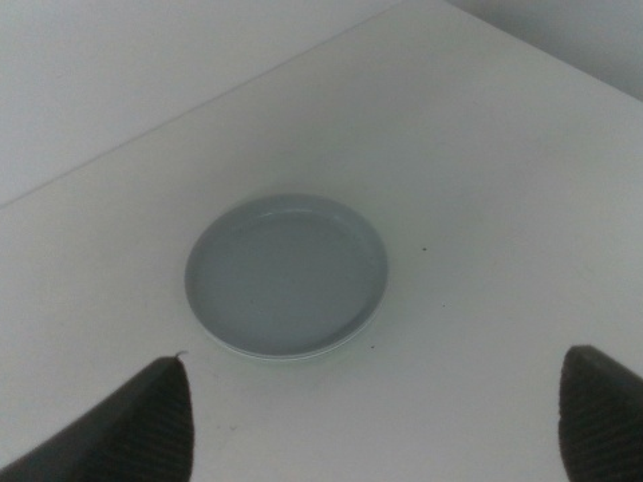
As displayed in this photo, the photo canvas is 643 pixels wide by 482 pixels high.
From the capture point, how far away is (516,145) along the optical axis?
68.8 centimetres

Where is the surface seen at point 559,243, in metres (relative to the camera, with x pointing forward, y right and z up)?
(0.596, 0.237, -0.002)

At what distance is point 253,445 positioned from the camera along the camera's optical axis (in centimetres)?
48.4

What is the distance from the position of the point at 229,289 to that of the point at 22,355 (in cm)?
18.6

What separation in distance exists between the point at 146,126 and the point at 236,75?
13.3cm

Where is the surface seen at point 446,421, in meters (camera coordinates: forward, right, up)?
(0.488, 0.102, -0.146)

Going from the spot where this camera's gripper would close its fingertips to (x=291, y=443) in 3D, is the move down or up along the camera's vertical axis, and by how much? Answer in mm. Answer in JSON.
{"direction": "down", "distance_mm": 130}

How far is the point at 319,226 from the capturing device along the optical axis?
63.3 centimetres

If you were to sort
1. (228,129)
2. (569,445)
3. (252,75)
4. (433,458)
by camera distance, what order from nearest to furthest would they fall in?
(569,445)
(433,458)
(228,129)
(252,75)

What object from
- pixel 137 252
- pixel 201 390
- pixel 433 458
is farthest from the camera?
pixel 137 252

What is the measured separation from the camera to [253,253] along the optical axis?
61.4 cm

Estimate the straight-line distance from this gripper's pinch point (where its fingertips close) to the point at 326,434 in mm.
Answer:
388

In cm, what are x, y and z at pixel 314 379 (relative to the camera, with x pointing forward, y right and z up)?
(51.9, -0.6, -11.8)

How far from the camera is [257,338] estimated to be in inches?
21.52

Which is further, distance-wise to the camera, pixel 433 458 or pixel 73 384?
pixel 73 384

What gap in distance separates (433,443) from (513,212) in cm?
26.6

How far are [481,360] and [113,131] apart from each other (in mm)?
478

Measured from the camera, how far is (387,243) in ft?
2.01

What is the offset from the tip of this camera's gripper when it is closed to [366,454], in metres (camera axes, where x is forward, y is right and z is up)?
(0.355, 0.025, -0.136)

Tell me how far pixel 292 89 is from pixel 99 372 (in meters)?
0.43

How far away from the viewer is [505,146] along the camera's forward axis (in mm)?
689

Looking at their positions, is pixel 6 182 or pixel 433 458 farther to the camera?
pixel 6 182

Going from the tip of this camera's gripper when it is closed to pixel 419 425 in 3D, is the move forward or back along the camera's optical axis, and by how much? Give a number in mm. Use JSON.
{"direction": "forward", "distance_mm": 368}

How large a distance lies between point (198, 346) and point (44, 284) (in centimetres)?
17.3

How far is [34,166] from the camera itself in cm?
66.6

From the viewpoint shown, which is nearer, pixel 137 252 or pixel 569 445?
pixel 569 445

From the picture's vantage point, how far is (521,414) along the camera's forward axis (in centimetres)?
48.8
